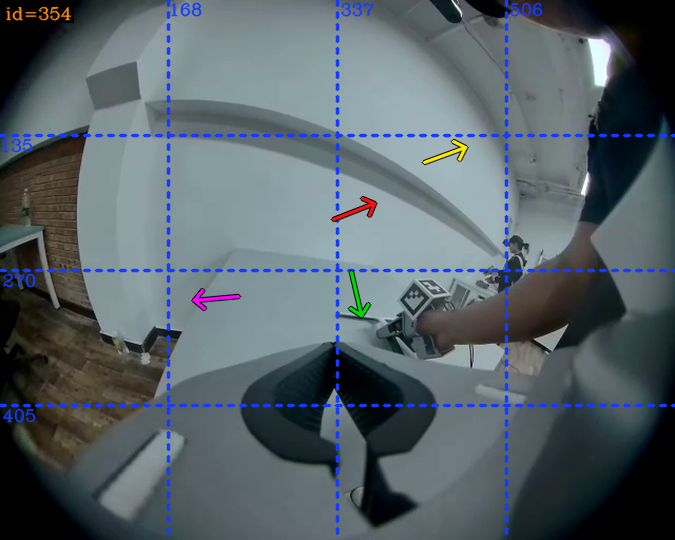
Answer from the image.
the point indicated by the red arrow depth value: 42.7 inches
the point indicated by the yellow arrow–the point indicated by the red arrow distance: 53.1 inches
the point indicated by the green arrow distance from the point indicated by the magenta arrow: 39.9 inches
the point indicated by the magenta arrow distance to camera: 31.5 inches
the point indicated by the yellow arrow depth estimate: 45.9 inches
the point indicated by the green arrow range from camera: 19.6 inches
